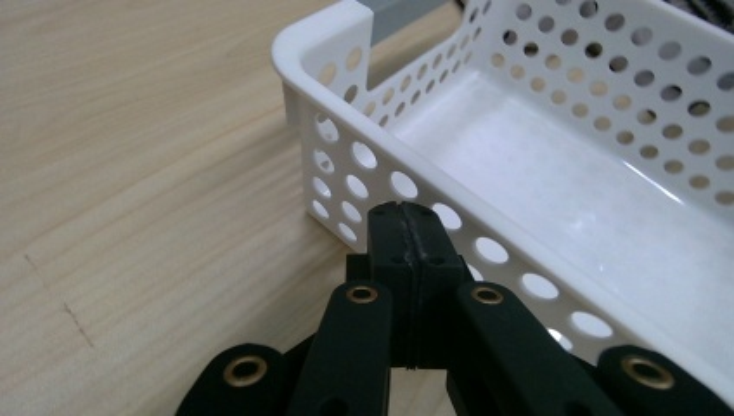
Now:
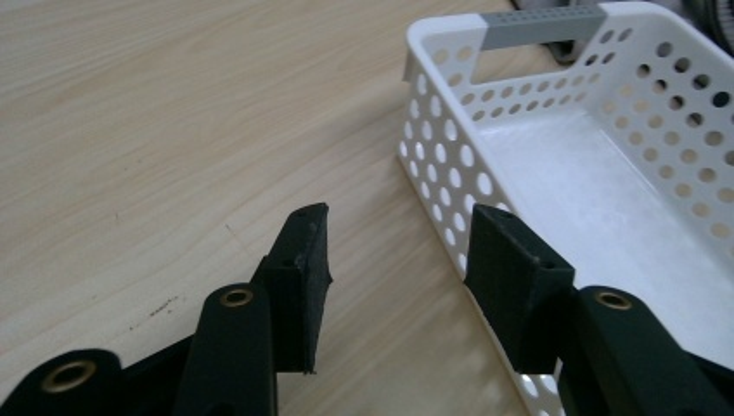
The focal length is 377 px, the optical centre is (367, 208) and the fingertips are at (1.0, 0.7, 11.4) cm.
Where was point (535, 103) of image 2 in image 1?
[432, 82]
